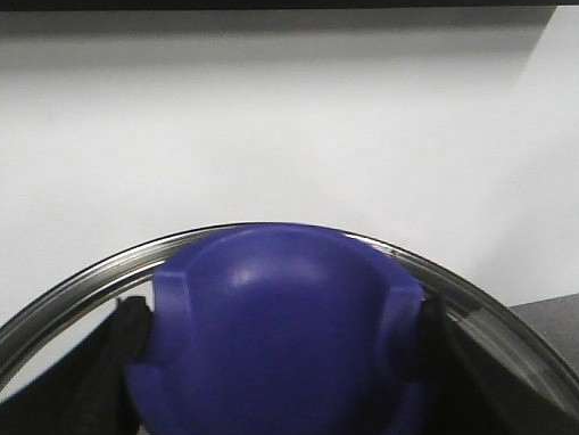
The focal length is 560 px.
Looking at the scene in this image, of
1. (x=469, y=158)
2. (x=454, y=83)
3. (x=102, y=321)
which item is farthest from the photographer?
(x=469, y=158)

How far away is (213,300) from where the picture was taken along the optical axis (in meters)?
0.121

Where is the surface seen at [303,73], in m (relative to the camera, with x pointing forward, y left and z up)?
(0.386, -0.010, 0.100)

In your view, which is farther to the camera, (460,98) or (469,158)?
(469,158)

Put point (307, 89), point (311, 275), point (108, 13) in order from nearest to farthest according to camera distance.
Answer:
1. point (311, 275)
2. point (108, 13)
3. point (307, 89)

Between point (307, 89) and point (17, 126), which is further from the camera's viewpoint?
point (307, 89)

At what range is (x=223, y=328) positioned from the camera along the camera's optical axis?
0.121 meters

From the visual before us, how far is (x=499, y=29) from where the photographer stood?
421 mm

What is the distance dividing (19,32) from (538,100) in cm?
38.7

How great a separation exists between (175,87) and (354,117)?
0.441 ft

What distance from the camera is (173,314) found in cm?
11.3

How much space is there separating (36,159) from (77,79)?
5.9cm

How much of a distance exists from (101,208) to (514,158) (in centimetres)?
33.7

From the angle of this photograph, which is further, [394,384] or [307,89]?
[307,89]

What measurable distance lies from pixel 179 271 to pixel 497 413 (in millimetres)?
64

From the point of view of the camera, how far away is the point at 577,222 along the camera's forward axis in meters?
0.538

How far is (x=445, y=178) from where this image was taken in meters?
0.467

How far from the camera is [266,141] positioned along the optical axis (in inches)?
15.78

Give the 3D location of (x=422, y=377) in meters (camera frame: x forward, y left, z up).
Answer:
(0.109, -0.025, -0.030)

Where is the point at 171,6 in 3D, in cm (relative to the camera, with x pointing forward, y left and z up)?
(27.7, 6.0, 10.6)

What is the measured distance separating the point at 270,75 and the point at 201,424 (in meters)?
0.305

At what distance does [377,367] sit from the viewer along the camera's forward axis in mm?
114

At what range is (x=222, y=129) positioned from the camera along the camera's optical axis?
1.263ft
